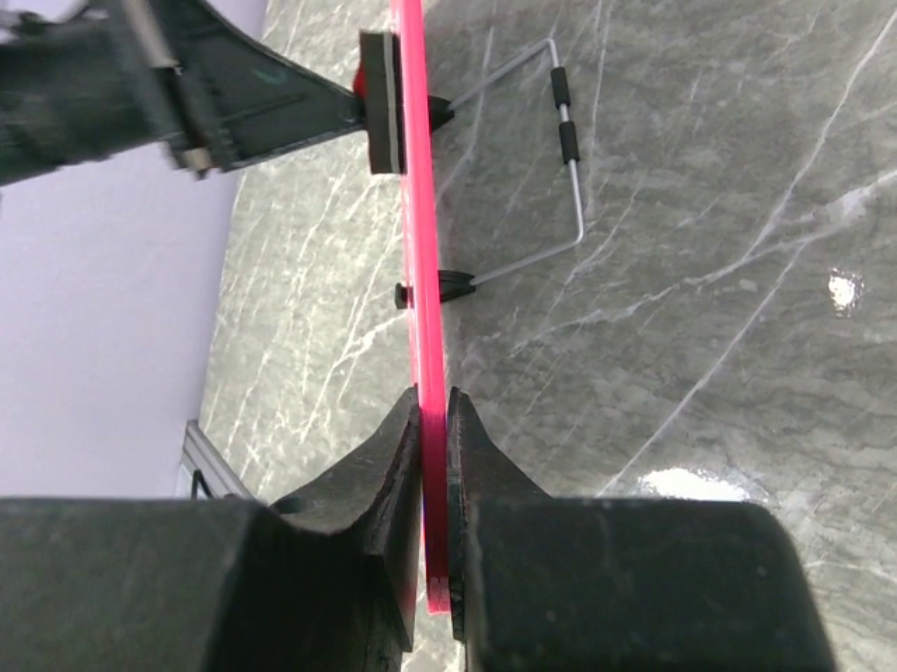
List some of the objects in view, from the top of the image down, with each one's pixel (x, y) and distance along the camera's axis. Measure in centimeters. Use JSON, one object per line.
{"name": "gray metal bar", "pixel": [548, 44], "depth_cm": 37.9}
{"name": "gray metal bar", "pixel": [199, 452], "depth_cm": 81.6}

